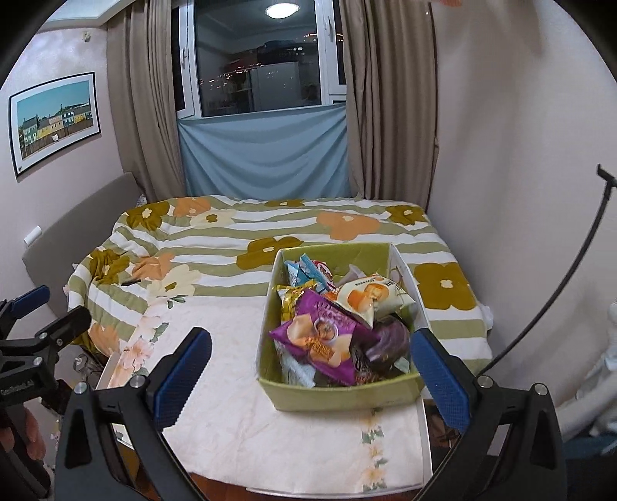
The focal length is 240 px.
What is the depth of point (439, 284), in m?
0.78
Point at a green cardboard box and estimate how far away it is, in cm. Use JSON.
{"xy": [373, 258], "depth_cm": 51.0}
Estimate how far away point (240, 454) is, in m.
0.27
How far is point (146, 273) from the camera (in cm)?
95.0
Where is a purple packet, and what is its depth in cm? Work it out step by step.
Position in the image: (318, 336)
Edge pixels: (309, 362), (344, 313)
Size in the image = sqrt((344 - 309)^2 + (362 - 313)^2) = 60 px
Real size ≈ 8.0 cm
Depth = focal length * real size / size in the image = 240 * 8.0 / 60 = 32.0 cm
